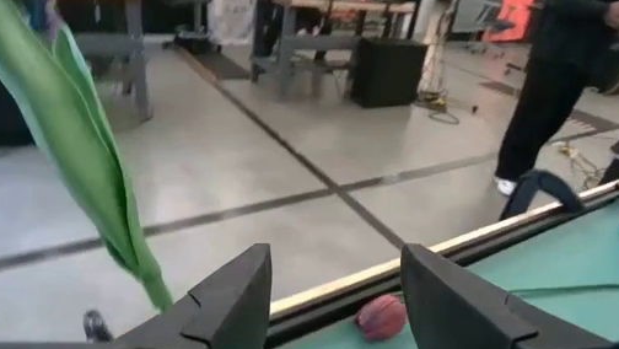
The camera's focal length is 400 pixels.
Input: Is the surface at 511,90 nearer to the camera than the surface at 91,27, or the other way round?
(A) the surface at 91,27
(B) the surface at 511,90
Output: A
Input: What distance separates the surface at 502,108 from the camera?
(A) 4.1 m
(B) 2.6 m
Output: A
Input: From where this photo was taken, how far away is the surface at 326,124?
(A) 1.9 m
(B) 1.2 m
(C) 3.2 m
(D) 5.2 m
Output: C
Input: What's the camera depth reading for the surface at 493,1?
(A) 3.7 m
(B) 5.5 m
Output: B
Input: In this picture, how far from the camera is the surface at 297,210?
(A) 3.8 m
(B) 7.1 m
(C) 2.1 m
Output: C
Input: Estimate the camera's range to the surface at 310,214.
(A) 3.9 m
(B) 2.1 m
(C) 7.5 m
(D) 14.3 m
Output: B
